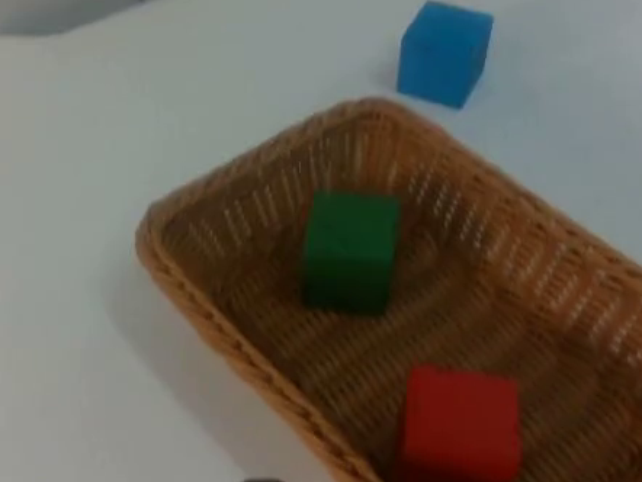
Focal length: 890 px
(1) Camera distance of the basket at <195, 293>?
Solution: Approx. 0.451 meters
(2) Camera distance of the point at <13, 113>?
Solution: Approx. 0.650 meters
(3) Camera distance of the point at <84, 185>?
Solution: Approx. 0.599 meters
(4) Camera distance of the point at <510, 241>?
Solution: Approx. 0.509 meters
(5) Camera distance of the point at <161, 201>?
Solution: Approx. 0.494 meters
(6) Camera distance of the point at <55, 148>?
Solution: Approx. 0.624 meters
